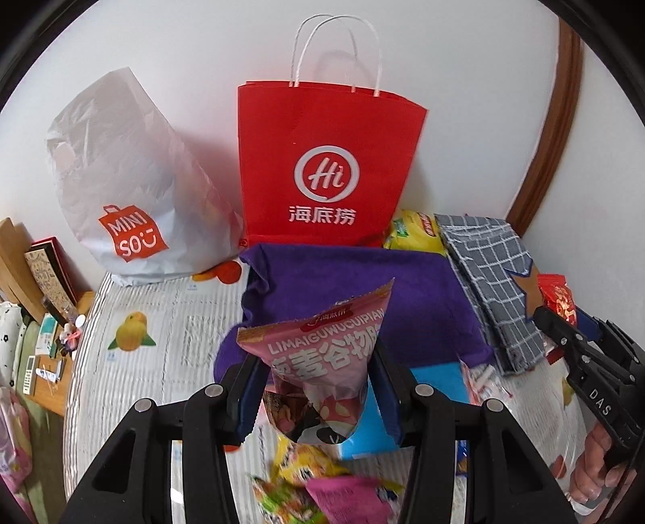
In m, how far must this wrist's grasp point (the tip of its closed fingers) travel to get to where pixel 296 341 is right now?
0.043

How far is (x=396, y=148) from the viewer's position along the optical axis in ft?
0.900

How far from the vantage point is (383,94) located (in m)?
0.291

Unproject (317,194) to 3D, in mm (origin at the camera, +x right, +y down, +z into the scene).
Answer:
(-1, -117, 325)

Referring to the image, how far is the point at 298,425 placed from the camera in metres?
0.088

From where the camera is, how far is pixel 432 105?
0.334 meters

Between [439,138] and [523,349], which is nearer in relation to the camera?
[523,349]

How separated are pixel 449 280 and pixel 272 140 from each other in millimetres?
342

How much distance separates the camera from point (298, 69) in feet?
0.903

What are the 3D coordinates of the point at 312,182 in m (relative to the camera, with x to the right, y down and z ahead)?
(-0.008, -0.129, 0.310)

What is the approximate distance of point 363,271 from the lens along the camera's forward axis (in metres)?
0.401

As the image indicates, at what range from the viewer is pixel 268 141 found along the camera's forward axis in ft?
0.847

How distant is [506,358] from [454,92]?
0.478 metres

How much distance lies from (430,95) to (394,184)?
219 mm

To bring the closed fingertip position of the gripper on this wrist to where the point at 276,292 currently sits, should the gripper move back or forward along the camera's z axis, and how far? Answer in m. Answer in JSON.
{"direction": "forward", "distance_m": 0.225}

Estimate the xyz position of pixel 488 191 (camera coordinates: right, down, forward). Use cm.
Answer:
(43.0, -22.4, 48.8)

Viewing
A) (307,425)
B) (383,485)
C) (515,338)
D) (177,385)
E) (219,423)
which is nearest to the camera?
(219,423)

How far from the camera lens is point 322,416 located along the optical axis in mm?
86

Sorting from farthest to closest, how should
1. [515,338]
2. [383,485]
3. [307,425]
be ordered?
1. [515,338]
2. [383,485]
3. [307,425]

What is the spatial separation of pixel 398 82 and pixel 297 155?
241 mm

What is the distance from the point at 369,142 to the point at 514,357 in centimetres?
36.7

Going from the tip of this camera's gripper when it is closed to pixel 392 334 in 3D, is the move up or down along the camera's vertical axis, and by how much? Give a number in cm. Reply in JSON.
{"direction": "down", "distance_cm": 4.0}

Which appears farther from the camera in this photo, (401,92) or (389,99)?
(401,92)

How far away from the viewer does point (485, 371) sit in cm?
29.1

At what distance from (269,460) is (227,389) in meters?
0.204

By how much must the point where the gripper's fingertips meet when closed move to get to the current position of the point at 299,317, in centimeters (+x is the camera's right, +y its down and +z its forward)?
(-2.5, 1.5, 20.4)

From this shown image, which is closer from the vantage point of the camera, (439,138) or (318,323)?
(318,323)
